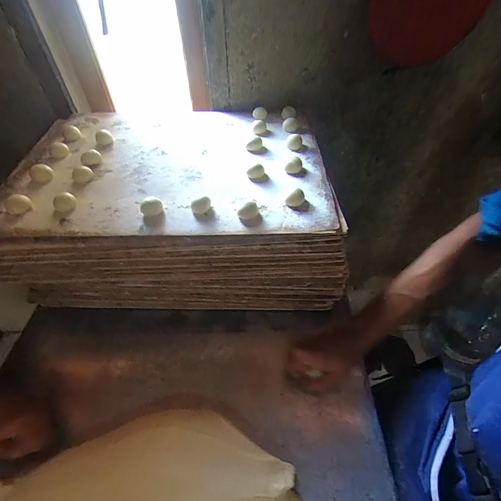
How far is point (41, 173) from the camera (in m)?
0.51
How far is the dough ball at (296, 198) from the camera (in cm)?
44.4
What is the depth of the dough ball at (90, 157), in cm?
54.0
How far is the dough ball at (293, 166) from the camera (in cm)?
50.7
